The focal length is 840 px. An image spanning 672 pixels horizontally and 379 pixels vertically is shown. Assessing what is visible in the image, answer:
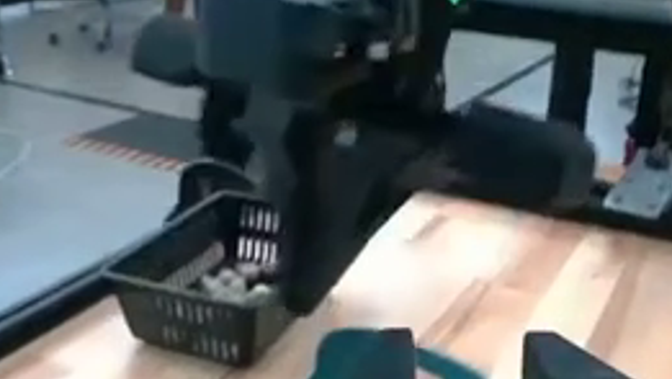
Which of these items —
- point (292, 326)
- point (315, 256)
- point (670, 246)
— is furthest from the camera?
point (670, 246)

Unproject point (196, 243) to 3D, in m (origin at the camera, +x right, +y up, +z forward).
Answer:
(-0.100, -0.040, 0.614)

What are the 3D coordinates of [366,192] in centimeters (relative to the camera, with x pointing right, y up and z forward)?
(1.2, -0.1, 31.4)

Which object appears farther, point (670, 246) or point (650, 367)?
point (670, 246)

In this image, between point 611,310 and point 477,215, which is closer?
point 611,310

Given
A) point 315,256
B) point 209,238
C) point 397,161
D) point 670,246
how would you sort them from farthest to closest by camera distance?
point 670,246
point 209,238
point 315,256
point 397,161

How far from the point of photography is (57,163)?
3301mm

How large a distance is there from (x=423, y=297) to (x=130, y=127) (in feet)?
10.79

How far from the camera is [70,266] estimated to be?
2477mm

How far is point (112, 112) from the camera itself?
3927 millimetres

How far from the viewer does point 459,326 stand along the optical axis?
57.0 centimetres

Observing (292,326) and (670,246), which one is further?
(670,246)

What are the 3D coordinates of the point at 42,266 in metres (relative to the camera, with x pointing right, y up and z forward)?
(-0.847, -0.227, 2.477)

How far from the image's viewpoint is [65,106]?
3.99 metres

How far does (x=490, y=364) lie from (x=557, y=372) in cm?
45.2

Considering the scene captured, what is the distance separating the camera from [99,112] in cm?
392.2

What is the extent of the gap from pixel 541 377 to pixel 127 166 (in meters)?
3.30

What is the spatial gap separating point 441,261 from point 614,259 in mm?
144

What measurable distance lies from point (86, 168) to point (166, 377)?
9.428 feet

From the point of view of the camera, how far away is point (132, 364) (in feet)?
1.71

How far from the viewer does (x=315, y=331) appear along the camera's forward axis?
560 millimetres

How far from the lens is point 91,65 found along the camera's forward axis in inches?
184.71

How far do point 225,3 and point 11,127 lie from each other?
145.09 inches
